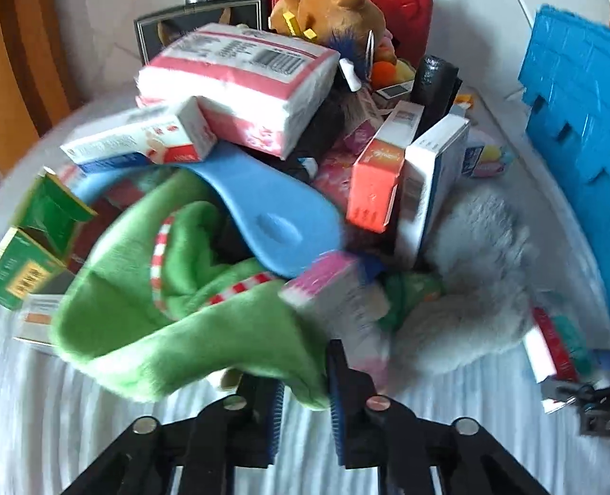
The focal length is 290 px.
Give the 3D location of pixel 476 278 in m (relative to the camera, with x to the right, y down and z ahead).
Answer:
(0.097, 0.016, 0.144)

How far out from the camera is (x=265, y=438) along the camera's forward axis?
0.06 metres

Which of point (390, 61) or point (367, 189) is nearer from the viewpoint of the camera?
point (367, 189)

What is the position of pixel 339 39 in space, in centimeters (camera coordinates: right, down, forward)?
(3.4, -20.5, 23.3)

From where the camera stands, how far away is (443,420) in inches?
5.75

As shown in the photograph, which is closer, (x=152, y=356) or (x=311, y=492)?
(x=152, y=356)

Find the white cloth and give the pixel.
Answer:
[65, 427]

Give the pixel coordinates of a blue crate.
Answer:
(609,151)

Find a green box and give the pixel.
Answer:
(42,217)

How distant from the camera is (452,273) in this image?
6.05 inches

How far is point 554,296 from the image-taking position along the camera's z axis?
20.3 cm

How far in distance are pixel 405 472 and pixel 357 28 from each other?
1.092 feet

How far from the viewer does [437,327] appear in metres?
0.14

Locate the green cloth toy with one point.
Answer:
(160,312)

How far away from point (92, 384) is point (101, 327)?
7.5 cm

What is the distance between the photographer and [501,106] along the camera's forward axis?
1.603 ft

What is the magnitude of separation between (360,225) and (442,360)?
0.09 metres

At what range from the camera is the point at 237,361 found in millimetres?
87

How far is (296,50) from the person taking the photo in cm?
15.8

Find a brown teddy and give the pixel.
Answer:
(328, 8)

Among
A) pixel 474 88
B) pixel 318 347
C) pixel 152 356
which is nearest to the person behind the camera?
pixel 152 356

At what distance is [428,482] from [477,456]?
0.02 m
